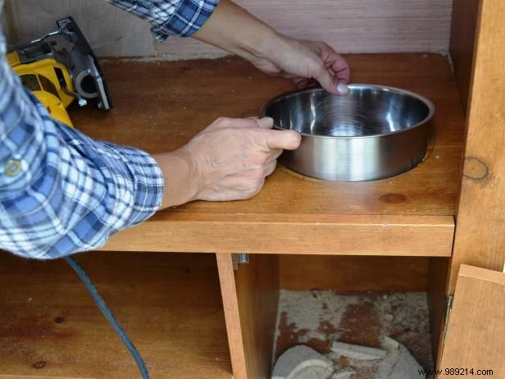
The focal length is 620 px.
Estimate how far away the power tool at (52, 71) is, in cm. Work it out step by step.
Edges: (56, 21), (109, 109)
True span across the view ≈ 17.2 cm
Span in the image = √((109 − 56)² + (109 − 21)²) = 103 px
Depth = focal length × true span ÷ span in the image = 620 × 17.2 ÷ 103 = 103.5 cm
